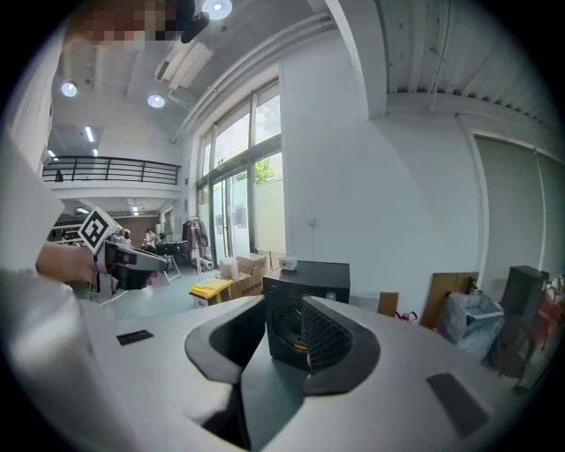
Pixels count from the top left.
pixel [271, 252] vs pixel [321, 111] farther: pixel [271, 252]
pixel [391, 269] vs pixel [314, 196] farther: pixel [314, 196]
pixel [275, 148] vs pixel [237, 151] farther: pixel [237, 151]
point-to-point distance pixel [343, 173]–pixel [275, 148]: 142 cm
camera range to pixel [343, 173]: 134 cm
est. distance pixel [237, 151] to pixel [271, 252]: 252 cm
